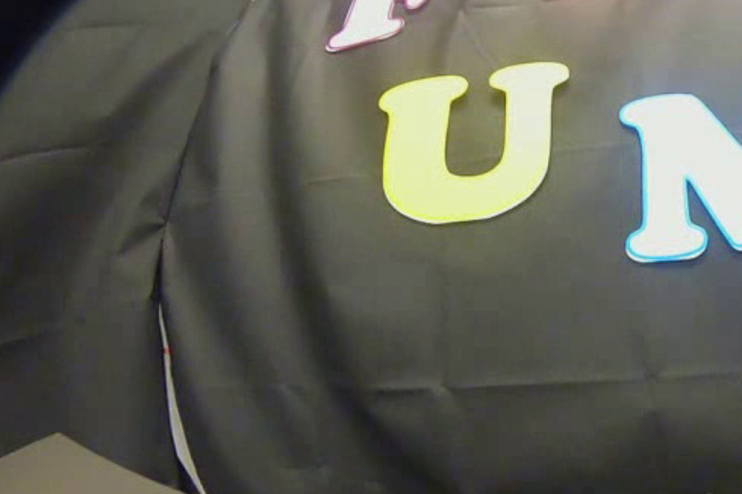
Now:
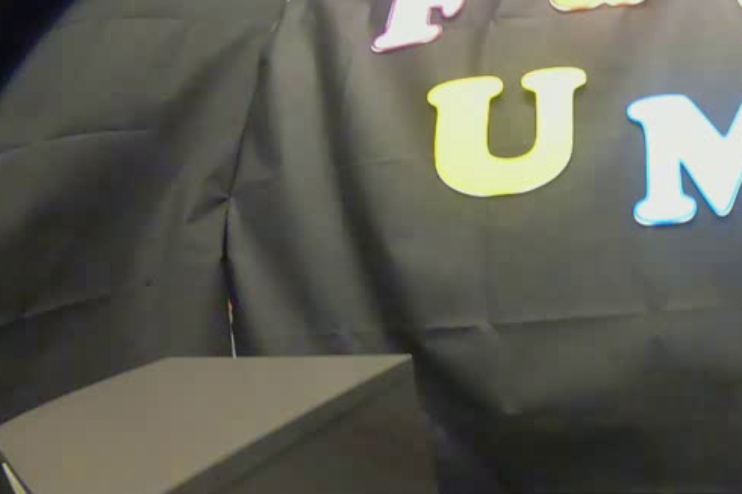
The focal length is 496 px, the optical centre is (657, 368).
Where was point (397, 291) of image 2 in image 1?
[338, 341]
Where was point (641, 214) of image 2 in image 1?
[635, 247]
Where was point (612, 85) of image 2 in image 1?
[601, 83]
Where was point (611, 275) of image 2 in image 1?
[595, 327]
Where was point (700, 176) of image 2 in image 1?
[712, 198]
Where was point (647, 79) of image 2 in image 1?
[645, 76]
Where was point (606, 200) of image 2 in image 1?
[591, 229]
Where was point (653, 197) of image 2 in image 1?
[651, 225]
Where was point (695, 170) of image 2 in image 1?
[706, 190]
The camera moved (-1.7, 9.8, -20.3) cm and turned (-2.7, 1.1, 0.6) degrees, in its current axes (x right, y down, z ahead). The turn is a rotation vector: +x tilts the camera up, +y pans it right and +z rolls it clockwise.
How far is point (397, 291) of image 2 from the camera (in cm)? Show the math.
Match in image 1: (338, 341)
Lens distortion: too large to triangulate
Depth by eye: about 88.3 cm
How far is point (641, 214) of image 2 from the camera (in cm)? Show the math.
Match in image 1: (635, 247)
Lens distortion: too large to triangulate
Depth by eye: about 87.8 cm
